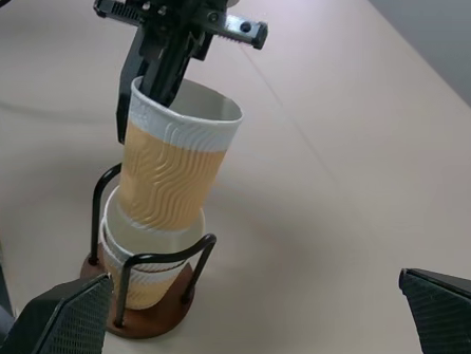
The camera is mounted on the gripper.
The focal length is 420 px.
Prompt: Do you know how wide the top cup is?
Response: 57 mm

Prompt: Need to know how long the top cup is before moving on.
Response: 96 mm

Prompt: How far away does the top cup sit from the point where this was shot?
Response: 225 mm

